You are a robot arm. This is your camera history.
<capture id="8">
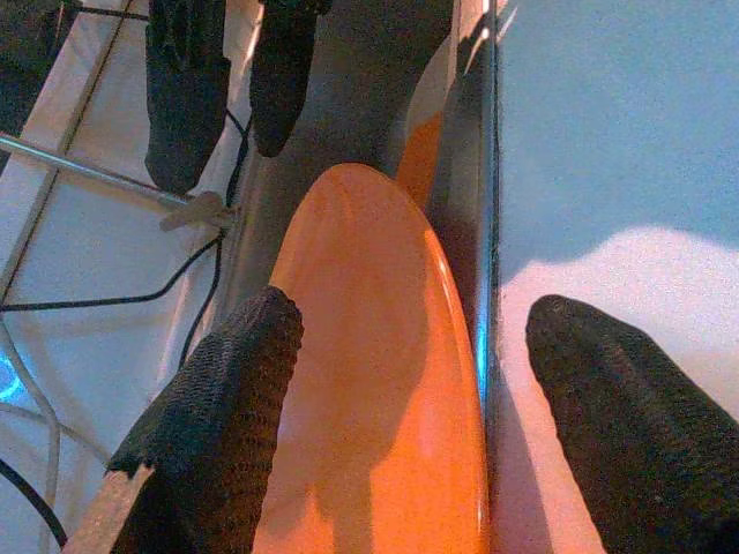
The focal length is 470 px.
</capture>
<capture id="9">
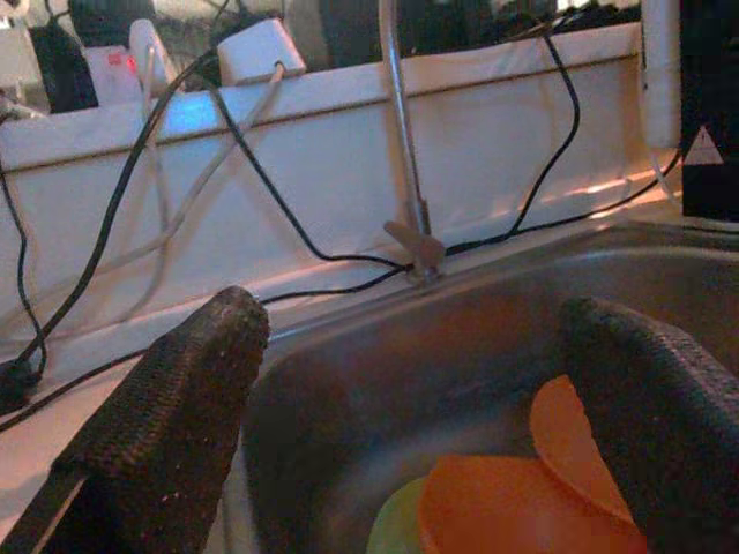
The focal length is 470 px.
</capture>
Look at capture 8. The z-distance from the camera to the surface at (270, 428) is 80 mm.
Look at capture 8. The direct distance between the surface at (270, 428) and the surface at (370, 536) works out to 88 mm.
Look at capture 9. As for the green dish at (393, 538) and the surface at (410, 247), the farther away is the surface at (410, 247).
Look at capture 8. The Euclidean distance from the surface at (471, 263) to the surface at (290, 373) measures 73 mm.
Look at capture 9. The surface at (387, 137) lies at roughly 517 mm from the camera.
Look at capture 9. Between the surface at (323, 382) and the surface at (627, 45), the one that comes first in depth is the surface at (323, 382).
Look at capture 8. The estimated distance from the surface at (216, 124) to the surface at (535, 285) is 122 mm.
